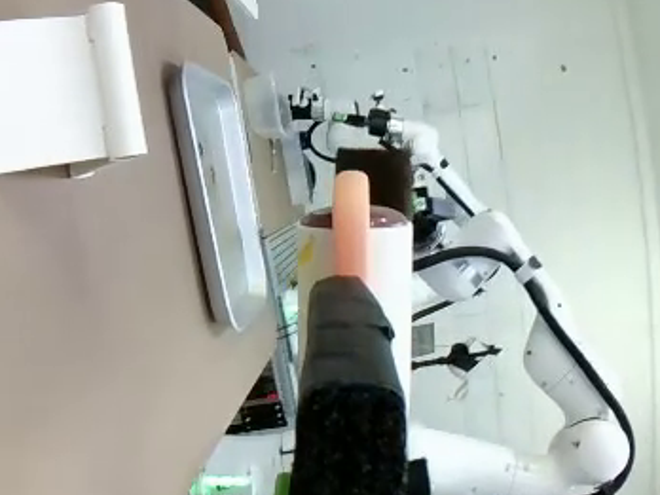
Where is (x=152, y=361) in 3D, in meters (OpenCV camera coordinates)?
(-0.169, 0.108, 0.638)

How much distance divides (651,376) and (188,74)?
397.0 cm

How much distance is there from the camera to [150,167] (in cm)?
72.2

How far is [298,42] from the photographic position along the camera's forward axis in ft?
13.59

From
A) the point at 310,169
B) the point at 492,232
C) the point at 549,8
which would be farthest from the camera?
the point at 549,8

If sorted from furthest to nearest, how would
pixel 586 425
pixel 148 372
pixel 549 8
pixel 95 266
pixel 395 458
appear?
pixel 549 8 > pixel 586 425 > pixel 148 372 > pixel 95 266 > pixel 395 458

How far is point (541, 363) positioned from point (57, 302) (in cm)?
89.8

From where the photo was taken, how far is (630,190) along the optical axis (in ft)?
12.84

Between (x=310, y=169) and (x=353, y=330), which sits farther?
(x=310, y=169)

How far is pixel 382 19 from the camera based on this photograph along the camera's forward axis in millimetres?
4052

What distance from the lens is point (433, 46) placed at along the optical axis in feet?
13.23

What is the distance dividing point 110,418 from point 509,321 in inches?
146.52

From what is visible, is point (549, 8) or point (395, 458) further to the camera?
point (549, 8)

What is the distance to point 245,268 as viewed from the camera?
1.11m

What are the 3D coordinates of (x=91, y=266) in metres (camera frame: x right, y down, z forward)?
(-0.194, 0.014, 0.539)

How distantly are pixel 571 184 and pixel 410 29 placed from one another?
1.35 m

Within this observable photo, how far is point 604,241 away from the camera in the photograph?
3.98 m

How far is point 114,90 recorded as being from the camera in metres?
0.44

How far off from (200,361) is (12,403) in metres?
0.40

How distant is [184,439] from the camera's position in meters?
0.69

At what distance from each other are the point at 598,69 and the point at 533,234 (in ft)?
3.58

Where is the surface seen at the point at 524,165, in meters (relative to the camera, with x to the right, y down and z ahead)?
(1.172, -0.498, 4.033)

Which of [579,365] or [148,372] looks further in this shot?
[579,365]
